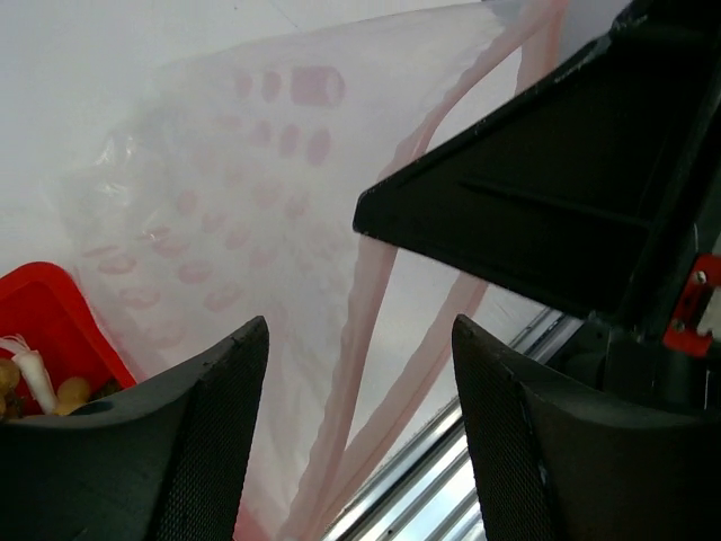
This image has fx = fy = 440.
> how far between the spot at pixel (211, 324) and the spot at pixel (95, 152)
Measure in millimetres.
187mm
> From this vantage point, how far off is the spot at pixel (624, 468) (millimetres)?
52mm
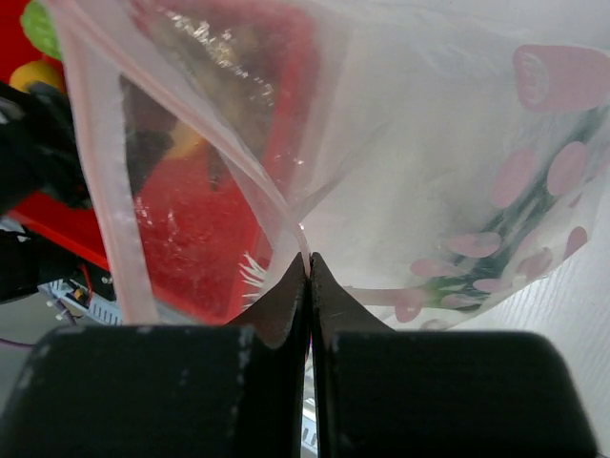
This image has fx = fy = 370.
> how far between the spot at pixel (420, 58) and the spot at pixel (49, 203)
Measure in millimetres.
476mm
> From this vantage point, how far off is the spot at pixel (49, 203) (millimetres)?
470mm
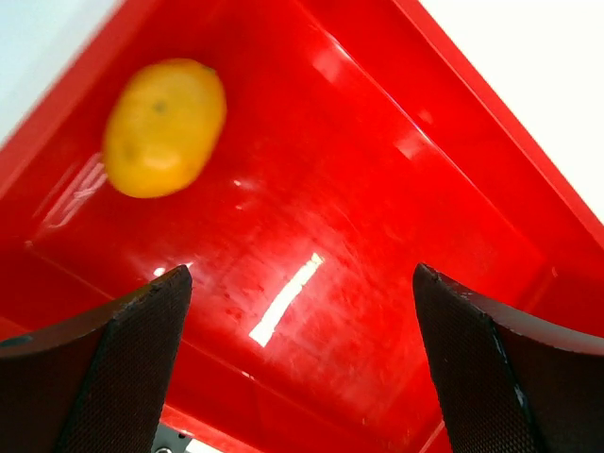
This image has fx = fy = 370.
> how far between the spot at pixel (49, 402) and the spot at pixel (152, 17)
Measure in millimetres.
176mm
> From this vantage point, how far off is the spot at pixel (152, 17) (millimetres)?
179mm
